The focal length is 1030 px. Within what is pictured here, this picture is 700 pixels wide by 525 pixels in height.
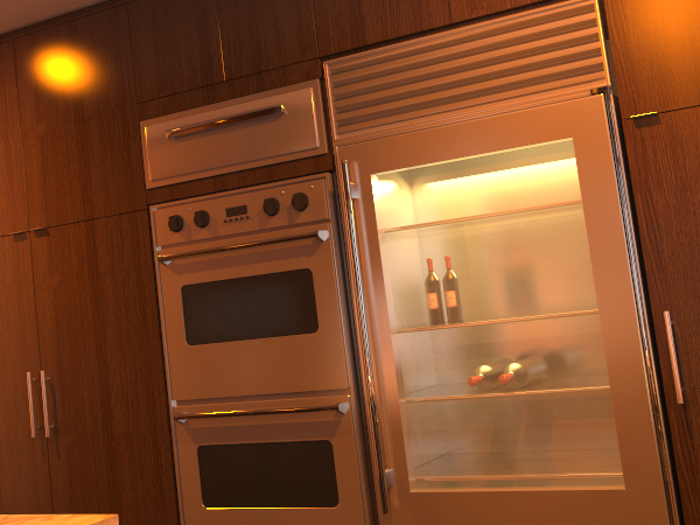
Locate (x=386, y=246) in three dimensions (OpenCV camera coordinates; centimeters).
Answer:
(12, -5, 336)

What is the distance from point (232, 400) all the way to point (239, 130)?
3.11ft

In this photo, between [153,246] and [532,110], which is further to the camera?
[153,246]

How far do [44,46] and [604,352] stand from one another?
2.44 m

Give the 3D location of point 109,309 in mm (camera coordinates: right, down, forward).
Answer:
(-909, 179, 3873)

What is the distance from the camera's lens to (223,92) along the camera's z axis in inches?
143

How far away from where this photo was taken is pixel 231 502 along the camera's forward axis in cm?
363

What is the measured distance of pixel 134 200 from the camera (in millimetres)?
3813

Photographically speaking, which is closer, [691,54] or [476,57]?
[691,54]

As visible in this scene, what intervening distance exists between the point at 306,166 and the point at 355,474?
102 cm

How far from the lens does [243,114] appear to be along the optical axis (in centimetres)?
355

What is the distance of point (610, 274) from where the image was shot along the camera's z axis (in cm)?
303

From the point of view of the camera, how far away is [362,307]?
3.32 metres

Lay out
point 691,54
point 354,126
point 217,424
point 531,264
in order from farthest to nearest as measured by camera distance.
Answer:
point 217,424 → point 354,126 → point 531,264 → point 691,54

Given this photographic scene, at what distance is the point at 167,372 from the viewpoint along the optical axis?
3743 mm

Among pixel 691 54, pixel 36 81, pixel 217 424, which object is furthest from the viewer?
pixel 36 81

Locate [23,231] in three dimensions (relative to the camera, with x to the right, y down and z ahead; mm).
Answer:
(-1305, -121, 4064)

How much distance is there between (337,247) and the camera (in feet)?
11.3

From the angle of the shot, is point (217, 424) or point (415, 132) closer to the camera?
point (415, 132)

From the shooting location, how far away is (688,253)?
2953 millimetres

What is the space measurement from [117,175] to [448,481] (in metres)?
1.65

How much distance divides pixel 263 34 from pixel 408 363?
123 centimetres

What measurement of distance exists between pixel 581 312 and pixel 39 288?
2121 mm
